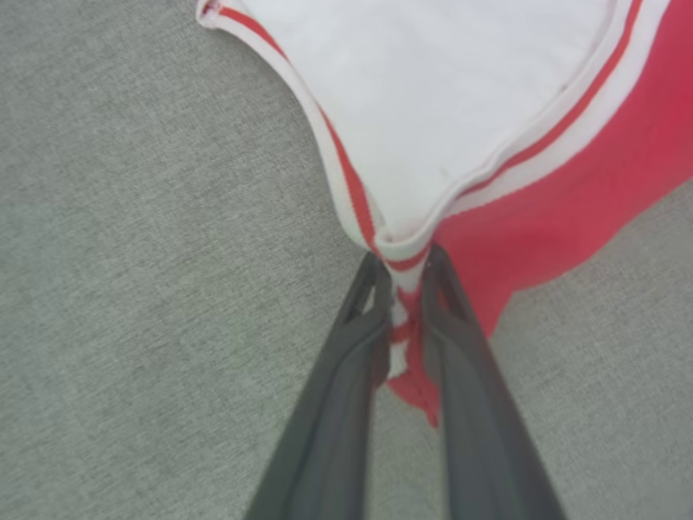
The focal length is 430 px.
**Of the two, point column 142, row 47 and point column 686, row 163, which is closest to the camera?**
Point column 686, row 163

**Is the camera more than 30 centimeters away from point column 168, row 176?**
No

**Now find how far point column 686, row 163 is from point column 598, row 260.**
5.2 centimeters

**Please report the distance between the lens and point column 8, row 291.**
17.5 centimeters

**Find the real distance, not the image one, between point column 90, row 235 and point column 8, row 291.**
3.7 centimeters

